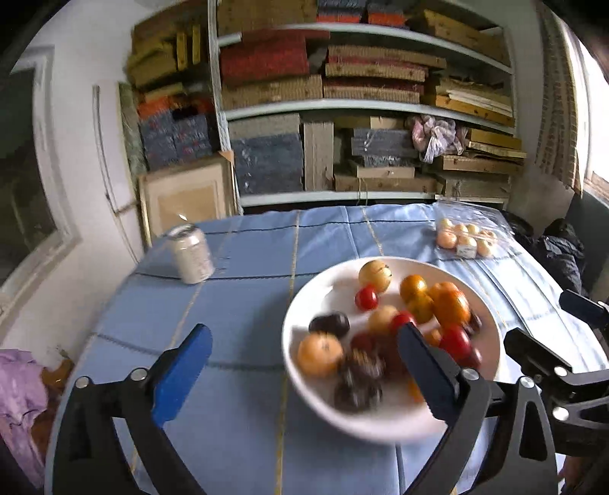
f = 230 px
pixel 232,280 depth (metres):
0.378
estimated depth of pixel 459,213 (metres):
0.407
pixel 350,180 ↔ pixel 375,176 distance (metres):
0.145
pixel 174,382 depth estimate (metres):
0.071
